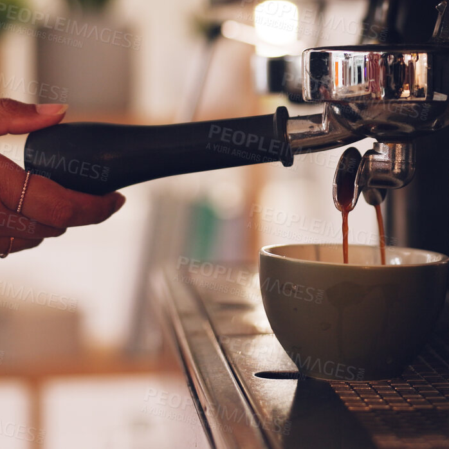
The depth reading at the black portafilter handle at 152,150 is 0.626 metres.
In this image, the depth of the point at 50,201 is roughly 0.658 metres.
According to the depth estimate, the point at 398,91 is 0.603 metres from the camera.
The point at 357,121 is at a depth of 0.622 metres.
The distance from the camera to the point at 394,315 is 0.636 metres.
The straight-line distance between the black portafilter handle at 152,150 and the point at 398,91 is 0.116 metres.
